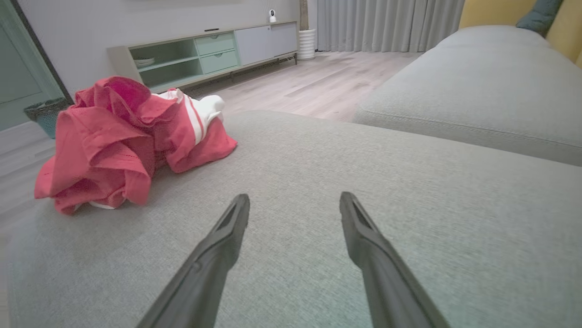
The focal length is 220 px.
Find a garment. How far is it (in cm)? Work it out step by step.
Location: (130, 130)
Opposite edges: (123, 77), (140, 204)
Span in pixels = √((140 - 123)² + (204 - 77)²) = 128 px
Actual span ≈ 13.4 cm
Depth = focal length × actual span / span in pixels = 220 × 13.4 / 128 = 23.0 cm
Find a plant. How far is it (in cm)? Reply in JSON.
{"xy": [303, 16], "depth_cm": 306.4}
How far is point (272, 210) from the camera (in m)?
0.214
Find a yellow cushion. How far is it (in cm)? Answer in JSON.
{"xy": [492, 16], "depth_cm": 176.1}
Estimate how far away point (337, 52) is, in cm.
354.6
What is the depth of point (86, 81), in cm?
165.0
